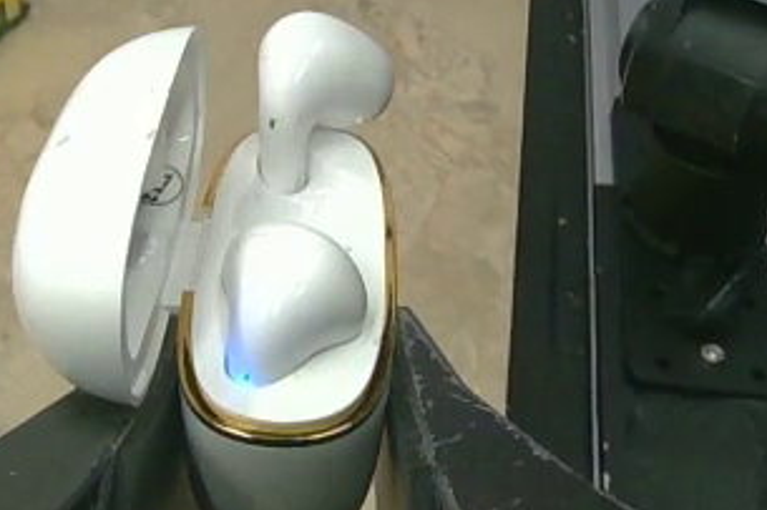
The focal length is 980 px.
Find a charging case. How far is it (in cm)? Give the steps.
Pixel: (121, 242)
Edges: (36, 165), (387, 401)
Apparent size = sqrt((387 - 36)^2 + (401 - 165)^2) = 423 px
Real size ≈ 4.2 cm
Depth = focal length * real size / apparent size = 980 * 4.2 / 423 = 9.7 cm
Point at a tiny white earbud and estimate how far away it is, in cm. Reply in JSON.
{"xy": [323, 71], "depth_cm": 12.2}
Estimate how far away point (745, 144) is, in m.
0.384
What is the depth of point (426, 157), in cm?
54.0
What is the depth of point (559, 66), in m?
0.606
